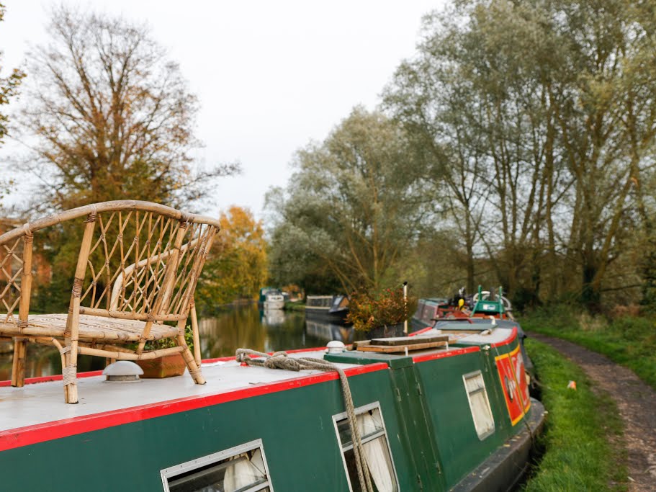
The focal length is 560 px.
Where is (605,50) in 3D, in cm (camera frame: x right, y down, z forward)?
(815, -574, 1643)

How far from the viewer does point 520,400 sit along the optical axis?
6077 millimetres

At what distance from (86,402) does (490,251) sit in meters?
19.0

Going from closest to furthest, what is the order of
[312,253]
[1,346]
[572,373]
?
[572,373] → [1,346] → [312,253]

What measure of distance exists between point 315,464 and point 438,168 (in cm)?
1757

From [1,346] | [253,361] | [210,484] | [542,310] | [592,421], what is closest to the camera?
[210,484]

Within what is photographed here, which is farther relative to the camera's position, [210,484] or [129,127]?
[129,127]

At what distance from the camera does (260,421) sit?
95.0 inches

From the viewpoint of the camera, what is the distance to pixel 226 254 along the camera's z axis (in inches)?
580

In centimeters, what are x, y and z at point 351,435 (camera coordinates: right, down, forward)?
(12, 99, 292)

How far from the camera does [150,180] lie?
1360 centimetres

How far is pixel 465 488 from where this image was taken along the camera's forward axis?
386 centimetres

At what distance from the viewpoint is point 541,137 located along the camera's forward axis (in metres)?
18.2

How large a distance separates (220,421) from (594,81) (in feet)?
43.1

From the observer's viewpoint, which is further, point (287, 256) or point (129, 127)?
point (287, 256)

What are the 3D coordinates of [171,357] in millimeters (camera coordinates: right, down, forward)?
(-831, 593, 2981)

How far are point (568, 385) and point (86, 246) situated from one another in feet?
26.7

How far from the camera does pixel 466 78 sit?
715 inches

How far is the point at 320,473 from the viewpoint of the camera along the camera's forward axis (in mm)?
2637

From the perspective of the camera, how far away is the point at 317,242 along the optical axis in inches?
894

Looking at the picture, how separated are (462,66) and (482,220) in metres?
5.44

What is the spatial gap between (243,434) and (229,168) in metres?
14.1

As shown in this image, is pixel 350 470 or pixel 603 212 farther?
pixel 603 212
